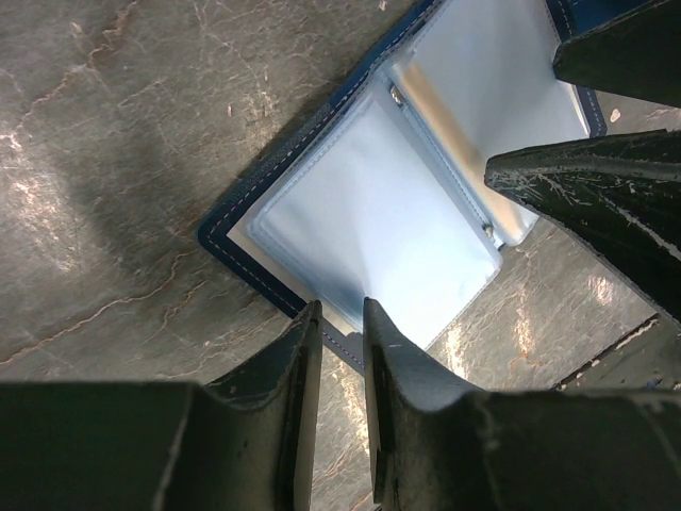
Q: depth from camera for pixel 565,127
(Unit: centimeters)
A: 17.3
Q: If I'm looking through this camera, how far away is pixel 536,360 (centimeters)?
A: 23.4
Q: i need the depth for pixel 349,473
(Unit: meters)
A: 0.193
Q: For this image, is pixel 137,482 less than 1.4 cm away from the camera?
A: No
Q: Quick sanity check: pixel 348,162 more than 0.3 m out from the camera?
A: No
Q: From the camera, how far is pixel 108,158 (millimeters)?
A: 110
